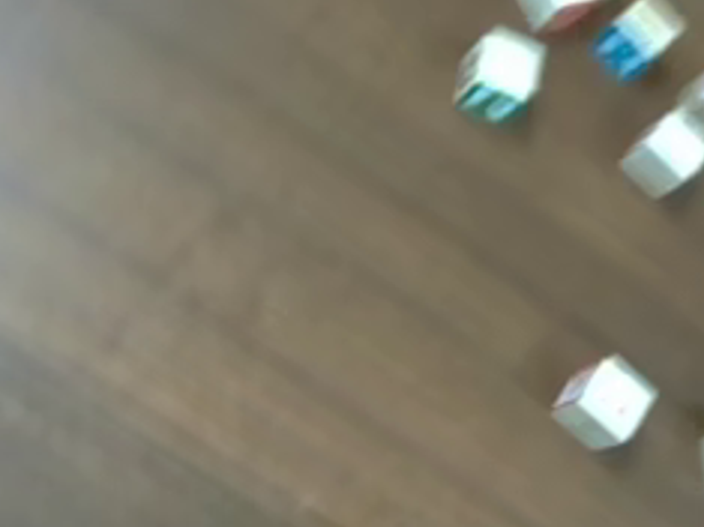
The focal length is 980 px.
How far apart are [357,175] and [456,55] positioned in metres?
0.097

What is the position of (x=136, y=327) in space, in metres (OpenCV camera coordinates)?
(-0.088, 0.027, 0.424)

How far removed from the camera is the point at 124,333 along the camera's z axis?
0.422m

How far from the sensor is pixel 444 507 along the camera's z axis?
438 millimetres

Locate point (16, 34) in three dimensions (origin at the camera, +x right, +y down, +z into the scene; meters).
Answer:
(-0.145, -0.101, 0.452)

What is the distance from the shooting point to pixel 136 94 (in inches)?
18.11

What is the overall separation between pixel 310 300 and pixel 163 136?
100mm

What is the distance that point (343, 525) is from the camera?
1.385 ft

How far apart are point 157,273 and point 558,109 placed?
0.788 feet

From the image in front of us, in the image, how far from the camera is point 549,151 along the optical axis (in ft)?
1.716

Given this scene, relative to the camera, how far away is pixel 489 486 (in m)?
0.448

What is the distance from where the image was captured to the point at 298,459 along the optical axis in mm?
426

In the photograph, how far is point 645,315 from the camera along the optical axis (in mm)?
507

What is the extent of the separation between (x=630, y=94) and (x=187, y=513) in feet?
1.112

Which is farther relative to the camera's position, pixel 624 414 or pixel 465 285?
pixel 465 285

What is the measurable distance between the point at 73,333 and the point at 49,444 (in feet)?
0.150

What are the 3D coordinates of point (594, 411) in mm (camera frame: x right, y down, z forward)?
(114, 69, 444)

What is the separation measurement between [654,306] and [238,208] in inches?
8.91

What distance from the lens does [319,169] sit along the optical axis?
1.561 ft
